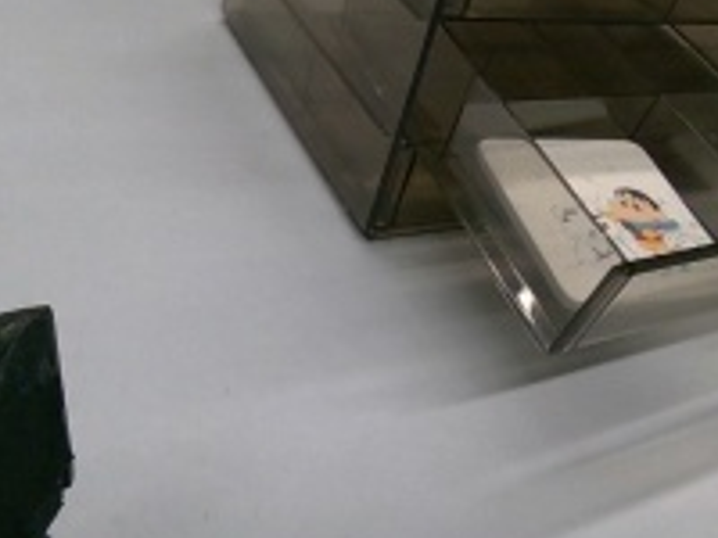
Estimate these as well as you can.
Between the spot at (127, 324) and the spot at (231, 536), the one that comes first in depth is the spot at (231, 536).
In camera coordinates, the spot at (335, 37) has a depth of 235 millimetres.
Looking through the camera, the spot at (615, 224) is about 202 millimetres away.
Measured from the camera, the farther of the spot at (62, 525) and the spot at (403, 213) is the spot at (403, 213).
Judging by eye, the spot at (148, 66) is 277 millimetres from the camera.
